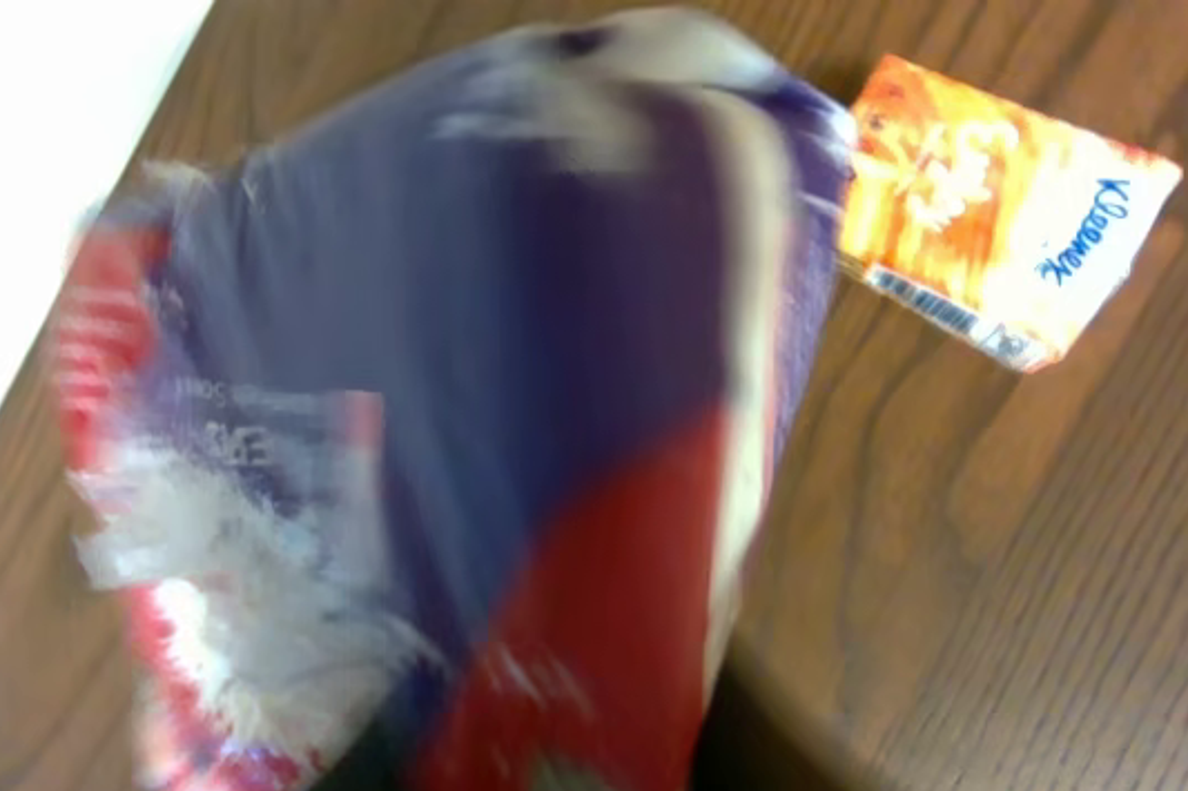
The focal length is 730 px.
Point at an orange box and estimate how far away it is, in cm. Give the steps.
Pixel: (1001, 201)
Endpoints: (859, 137), (1121, 281)
Size in pixels = √((1121 − 859)² + (281 − 137)²) = 299 px
Physical size ≈ 6.8 cm
Depth = focal length × physical size ÷ size in pixels = 730 × 6.8 ÷ 299 = 16.6 cm
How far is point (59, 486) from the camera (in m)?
0.291
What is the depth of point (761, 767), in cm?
5.7
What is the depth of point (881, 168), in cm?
18.0
